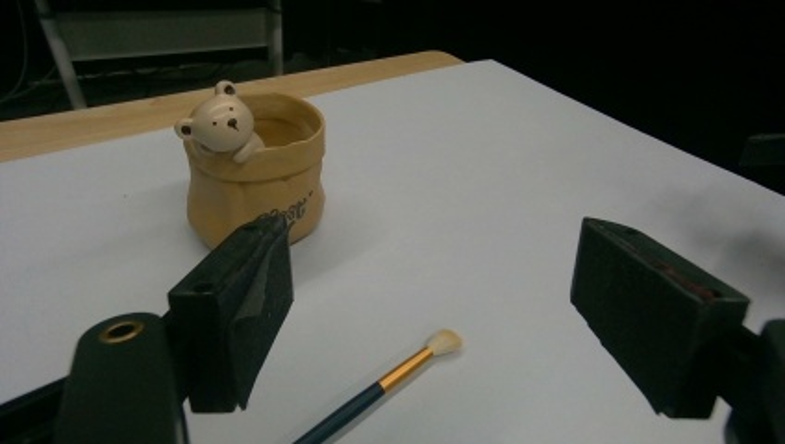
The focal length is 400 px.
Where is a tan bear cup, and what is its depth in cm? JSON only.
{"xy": [254, 167], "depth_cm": 21.0}
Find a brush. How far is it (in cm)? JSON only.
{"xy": [443, 345], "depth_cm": 22.1}
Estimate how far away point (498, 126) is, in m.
0.454
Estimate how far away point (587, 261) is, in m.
0.093
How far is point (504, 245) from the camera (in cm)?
30.3
